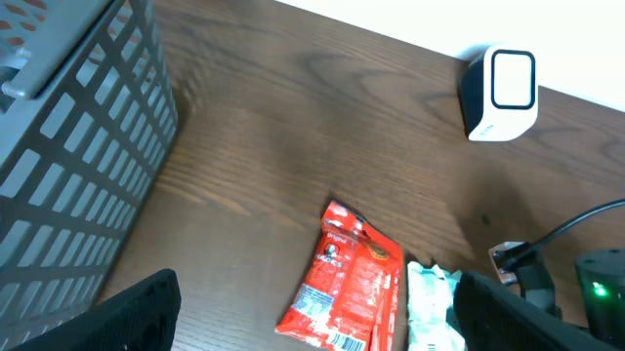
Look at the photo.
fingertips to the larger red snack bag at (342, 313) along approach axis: 18.5 cm
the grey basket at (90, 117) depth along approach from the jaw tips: 12.6 cm
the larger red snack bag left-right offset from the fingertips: right: 3.2 cm
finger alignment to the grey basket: left: 14.4 cm / up: 1.7 cm
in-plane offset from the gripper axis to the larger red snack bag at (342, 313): right: 3.2 cm / down: 22.9 cm
